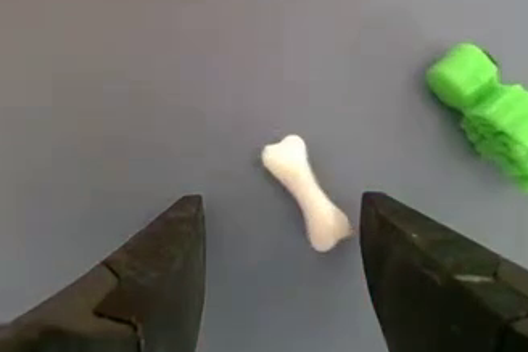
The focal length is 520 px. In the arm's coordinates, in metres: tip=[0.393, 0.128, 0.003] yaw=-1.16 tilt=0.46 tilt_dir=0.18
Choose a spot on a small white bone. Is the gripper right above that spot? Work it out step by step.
Small white bone: at (305, 193)
Going straight down, the gripper lands at: (277, 224)
Offset right in the image ≈ 0.005 m
Offset up in the image ≈ 0.007 m
Image right, in the arm's axes = (cos(yaw), sin(yaw)) = (cos(-1.16), sin(-1.16)) = (0.399, -0.917)
Image up, in the arm's axes = (-sin(yaw), cos(yaw)) = (0.917, 0.399)
Move = offset right × image right + offset up × image up = 0.005 × (0.399, -0.917) + 0.007 × (0.917, 0.399) = (0.008, -0.002) m
New position = tip + move = (0.393, 0.128) + (0.008, -0.002) = (0.401, 0.126) m
Distance to move = √(0.008² + (-0.002)²) = 0.008 m
Lined up (within 0.02 m)? 0.008 < 0.02, so yes
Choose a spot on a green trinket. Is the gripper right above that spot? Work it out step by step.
Green trinket: at (503, 116)
Going straight down, the gripper lands at: (277, 224)
Offset right in the image ≈ 0.042 m
Offset up in the image ≈ 0.022 m
Image right, in the arm's axes = (cos(yaw), sin(yaw)) = (cos(-1.16), sin(-1.16)) = (0.399, -0.917)
Image up, in the arm's axes = (-sin(yaw), cos(yaw)) = (0.917, 0.399)
Move = offset right × image right + offset up × image up = 0.042 × (0.399, -0.917) + 0.022 × (0.917, 0.399) = (0.037, -0.030) m
New position = tip + move = (0.393, 0.128) + (0.037, -0.030) = (0.430, 0.098) m
Distance to move = √(0.037² + (-0.030)²) = 0.048 m
Lined up (within 0.02 m)? 0.048 ≥ 0.02, so no
